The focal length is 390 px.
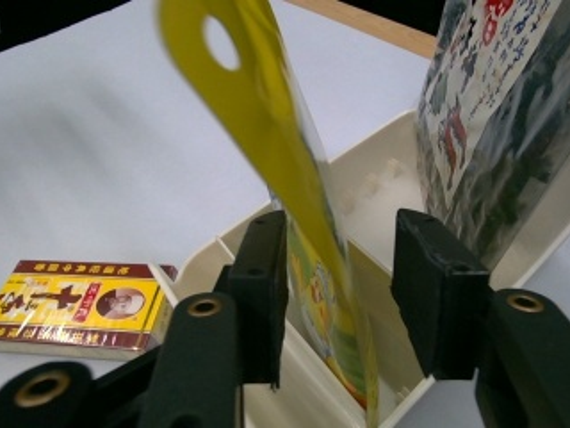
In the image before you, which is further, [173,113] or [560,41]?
[173,113]

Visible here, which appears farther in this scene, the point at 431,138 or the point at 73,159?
the point at 73,159

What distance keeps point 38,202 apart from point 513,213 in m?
0.383

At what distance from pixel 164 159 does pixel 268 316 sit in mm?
332

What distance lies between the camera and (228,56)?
0.484m

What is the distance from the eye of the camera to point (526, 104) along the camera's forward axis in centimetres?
12.1

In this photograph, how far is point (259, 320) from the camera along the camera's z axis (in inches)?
2.86

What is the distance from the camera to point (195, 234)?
31.3 centimetres

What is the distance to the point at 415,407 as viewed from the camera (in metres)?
0.212

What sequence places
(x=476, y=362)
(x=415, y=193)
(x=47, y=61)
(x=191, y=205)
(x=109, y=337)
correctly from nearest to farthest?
(x=476, y=362)
(x=109, y=337)
(x=415, y=193)
(x=191, y=205)
(x=47, y=61)

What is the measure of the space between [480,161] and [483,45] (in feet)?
0.161

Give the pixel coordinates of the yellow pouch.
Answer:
(310,268)

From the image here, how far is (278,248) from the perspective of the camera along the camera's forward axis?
0.085 metres

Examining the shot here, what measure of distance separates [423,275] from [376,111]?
1.053ft

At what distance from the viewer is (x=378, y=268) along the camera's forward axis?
0.663ft

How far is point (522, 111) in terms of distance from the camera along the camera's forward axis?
12.3 cm

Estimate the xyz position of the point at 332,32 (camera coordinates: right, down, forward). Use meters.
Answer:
(0.060, -0.229, 0.486)

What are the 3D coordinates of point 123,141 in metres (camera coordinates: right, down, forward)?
(-0.163, -0.073, 0.403)
